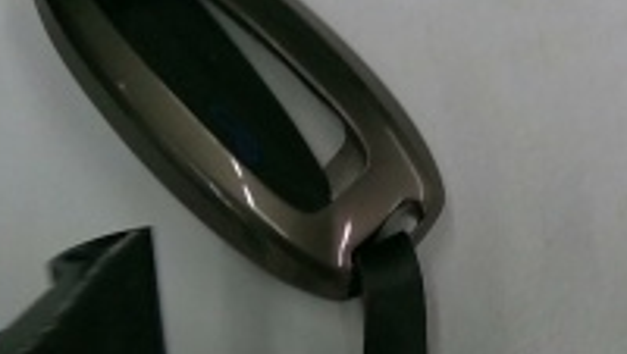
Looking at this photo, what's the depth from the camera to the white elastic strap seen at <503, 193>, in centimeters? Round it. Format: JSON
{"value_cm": null}
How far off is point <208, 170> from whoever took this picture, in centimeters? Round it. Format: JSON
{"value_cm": 12}
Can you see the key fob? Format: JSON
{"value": true}
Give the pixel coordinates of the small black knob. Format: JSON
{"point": null}
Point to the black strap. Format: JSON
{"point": [390, 314]}
